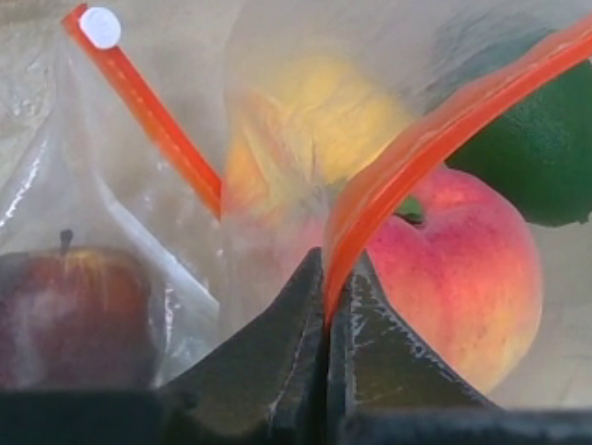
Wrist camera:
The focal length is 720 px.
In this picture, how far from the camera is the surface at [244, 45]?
33.4 centimetres, roughly.
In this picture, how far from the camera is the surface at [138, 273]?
28.0 centimetres, roughly.
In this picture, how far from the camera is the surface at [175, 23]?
34.3 centimetres, roughly.
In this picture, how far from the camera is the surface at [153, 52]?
34.1 centimetres, roughly.
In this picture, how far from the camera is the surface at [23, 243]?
33.0 centimetres, roughly.
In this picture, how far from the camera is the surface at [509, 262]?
21.2 centimetres, roughly.
